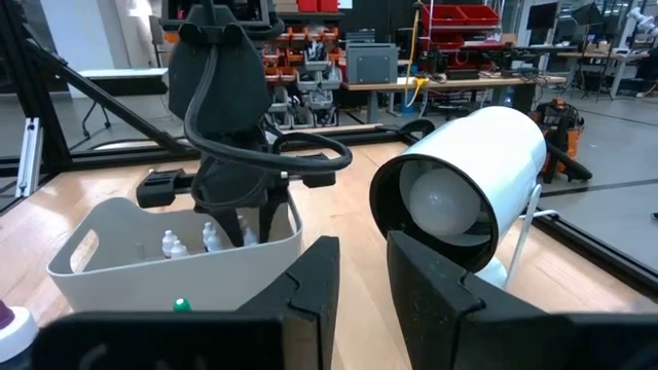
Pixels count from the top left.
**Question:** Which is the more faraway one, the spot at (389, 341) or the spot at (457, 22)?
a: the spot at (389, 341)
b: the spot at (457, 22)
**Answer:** b

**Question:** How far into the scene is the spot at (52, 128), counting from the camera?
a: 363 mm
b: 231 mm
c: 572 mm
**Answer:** c

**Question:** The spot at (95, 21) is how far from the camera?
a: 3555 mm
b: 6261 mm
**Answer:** a

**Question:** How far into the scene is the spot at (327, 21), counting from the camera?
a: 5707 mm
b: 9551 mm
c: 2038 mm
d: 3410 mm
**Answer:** c

